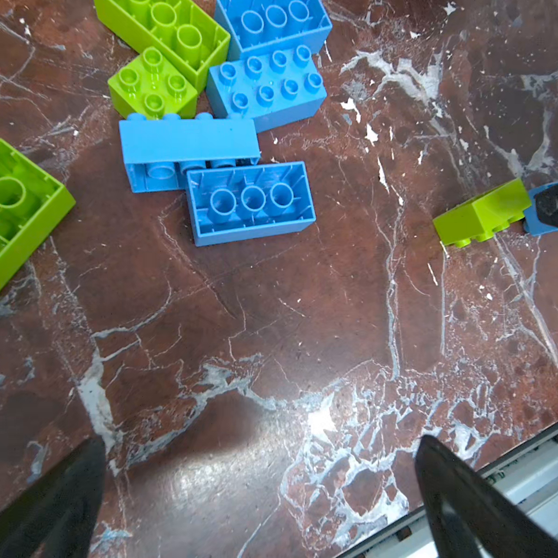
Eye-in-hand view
side shift to align with the blue brick seen at <169, 146> = Left: 0.039 metres.
left or right the lime green brick seen at <173, 26> = Left.
EE-frame vertical error the lime green brick seen at <173, 26> = Up: 0.124 metres.
the lime green brick seen at <173, 26> z distance from camera = 0.164 metres.
